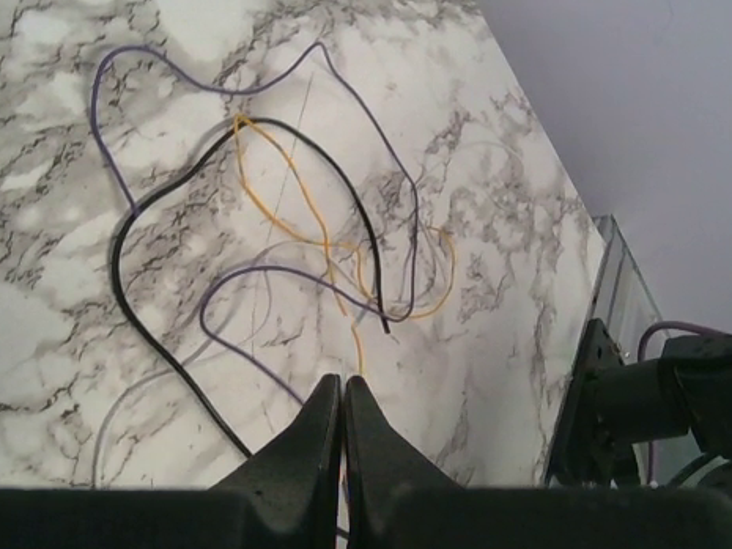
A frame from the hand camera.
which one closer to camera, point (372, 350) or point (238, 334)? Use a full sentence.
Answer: From the camera's viewpoint, the closer of point (372, 350) and point (238, 334) is point (238, 334).
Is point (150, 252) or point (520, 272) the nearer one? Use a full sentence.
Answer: In this photo, of point (150, 252) and point (520, 272), the one closer to the camera is point (150, 252).
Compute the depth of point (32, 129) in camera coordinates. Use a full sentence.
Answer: The photo places point (32, 129) at a depth of 8.5 inches.
